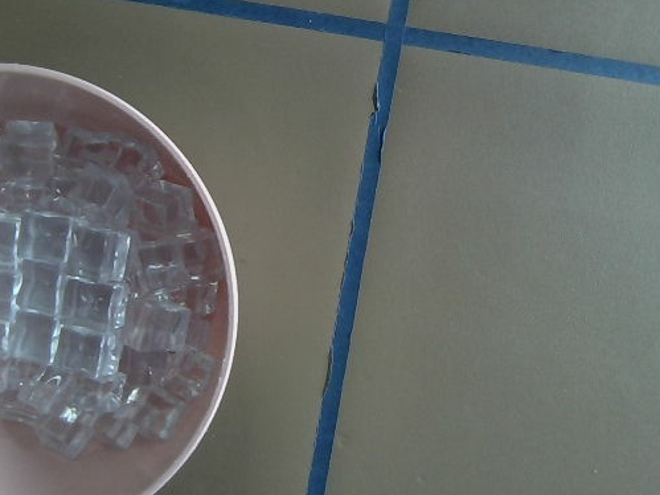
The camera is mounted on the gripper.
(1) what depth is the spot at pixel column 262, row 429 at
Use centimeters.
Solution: 35.2 cm
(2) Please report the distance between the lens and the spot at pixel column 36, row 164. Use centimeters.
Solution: 30.2 cm
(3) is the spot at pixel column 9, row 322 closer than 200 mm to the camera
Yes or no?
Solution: No
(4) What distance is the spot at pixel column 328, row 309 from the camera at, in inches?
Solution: 13.7 in
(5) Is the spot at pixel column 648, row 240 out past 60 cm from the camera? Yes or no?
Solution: No
